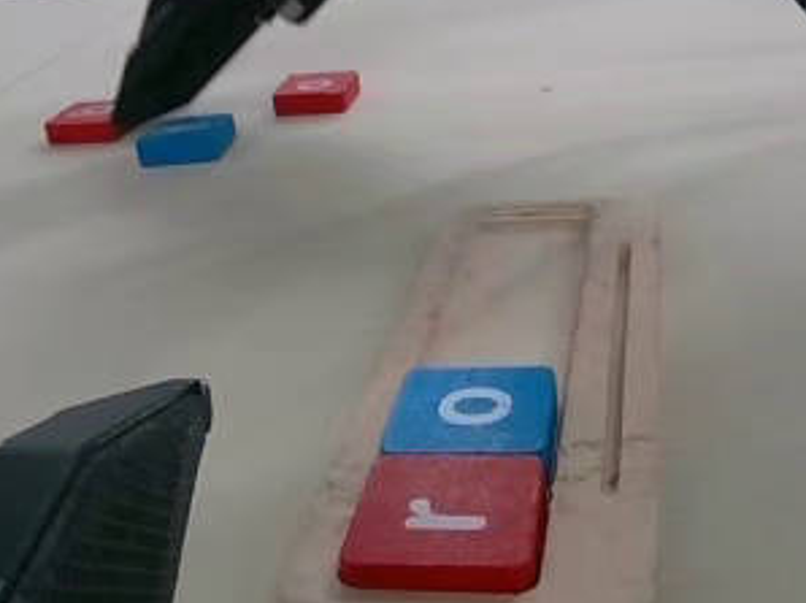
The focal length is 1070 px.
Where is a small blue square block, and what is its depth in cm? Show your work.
Location: (501, 406)
Edges: (396, 405), (558, 418)
Apparent size = sqrt((558 - 396)^2 + (418 - 405)^2) = 163 px
True size: about 3.1 cm
Depth = focal length * true size / apparent size = 1070 * 3.1 / 163 = 20.3 cm
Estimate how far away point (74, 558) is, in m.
0.07
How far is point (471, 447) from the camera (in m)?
0.19
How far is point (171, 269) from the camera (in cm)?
31.0
